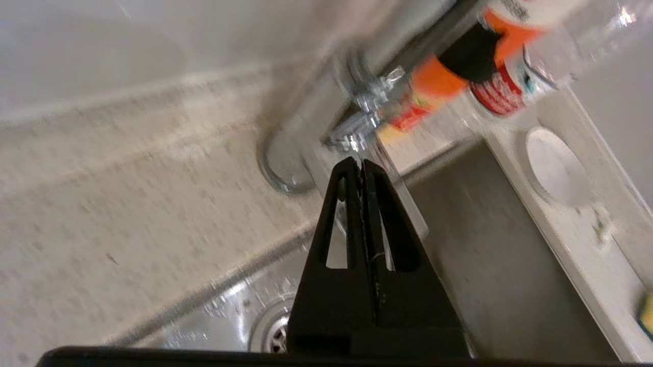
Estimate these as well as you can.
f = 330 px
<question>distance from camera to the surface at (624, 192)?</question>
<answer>387 mm.</answer>
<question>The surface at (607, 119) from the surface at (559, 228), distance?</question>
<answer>156 mm.</answer>
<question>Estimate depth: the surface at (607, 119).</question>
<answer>396 mm.</answer>
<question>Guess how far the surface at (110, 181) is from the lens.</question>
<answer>180 mm.</answer>
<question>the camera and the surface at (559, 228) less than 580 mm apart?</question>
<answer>Yes.</answer>
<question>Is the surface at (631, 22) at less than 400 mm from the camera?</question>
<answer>Yes.</answer>
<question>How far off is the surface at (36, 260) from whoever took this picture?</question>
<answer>155 mm.</answer>
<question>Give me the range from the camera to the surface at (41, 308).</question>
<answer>151 mm.</answer>
